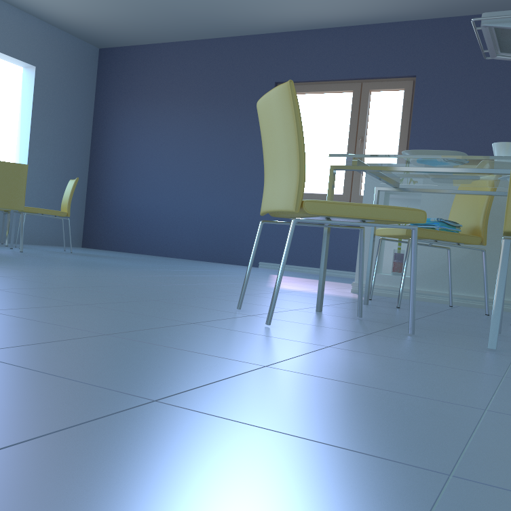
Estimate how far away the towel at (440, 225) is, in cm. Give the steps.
Edges: (414, 224), (460, 229)
Physical size ~ 22.7 cm
Size in pixels = sqrt((460 - 414)**2 + (229 - 224)**2) = 46 px
Focal length ~ 600 px
Distance from the camera = focal length * physical size / size in pixels = 600 * 22.7 / 46 = 296.1 cm
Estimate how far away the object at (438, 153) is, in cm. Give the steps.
Edges: (401, 152), (466, 153)
Physical size ~ 23.4 cm
Size in pixels = sqrt((466 - 401)**2 + (153 - 152)**2) = 65 px
Distance from the camera = focal length * physical size / size in pixels = 600 * 23.4 / 65 = 216.0 cm
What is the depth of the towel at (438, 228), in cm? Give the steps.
Edges: (417, 226), (460, 230)
Physical size ~ 21.5 cm
Size in pixels = sqrt((460 - 417)**2 + (230 - 226)**2) = 43 px
Distance from the camera = focal length * physical size / size in pixels = 600 * 21.5 / 43 = 300.0 cm
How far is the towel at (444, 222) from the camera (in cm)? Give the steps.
Edges: (426, 220), (461, 225)
Physical size ~ 17.6 cm
Size in pixels = sqrt((461 - 426)**2 + (225 - 220)**2) = 35 px
Distance from the camera = focal length * physical size / size in pixels = 600 * 17.6 / 35 = 301.7 cm
